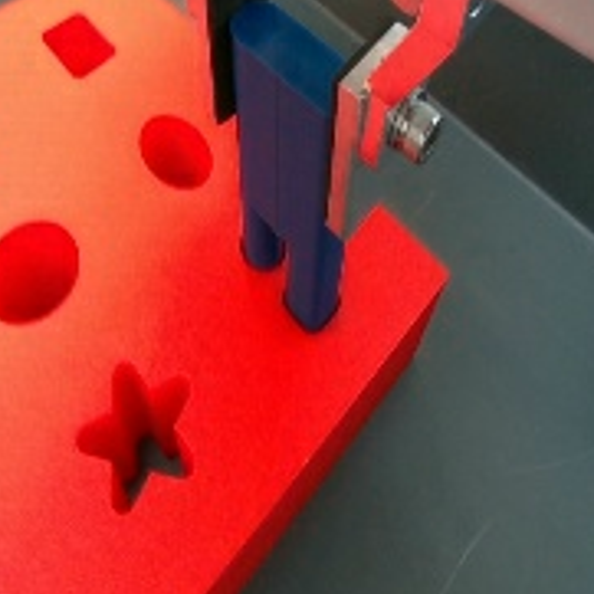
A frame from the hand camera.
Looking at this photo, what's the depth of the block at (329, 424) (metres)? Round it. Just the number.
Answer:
0.17
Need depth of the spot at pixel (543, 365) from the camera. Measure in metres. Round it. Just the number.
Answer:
0.25
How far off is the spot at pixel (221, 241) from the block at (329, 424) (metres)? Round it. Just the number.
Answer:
0.07
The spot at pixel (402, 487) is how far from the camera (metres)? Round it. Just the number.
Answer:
0.22
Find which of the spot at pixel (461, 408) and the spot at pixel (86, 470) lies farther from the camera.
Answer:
spot at pixel (461, 408)
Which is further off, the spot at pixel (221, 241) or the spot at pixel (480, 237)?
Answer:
spot at pixel (480, 237)
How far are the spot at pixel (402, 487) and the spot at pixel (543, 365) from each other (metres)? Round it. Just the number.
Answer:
0.09
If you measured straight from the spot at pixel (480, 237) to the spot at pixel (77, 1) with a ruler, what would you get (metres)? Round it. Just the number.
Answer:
0.23
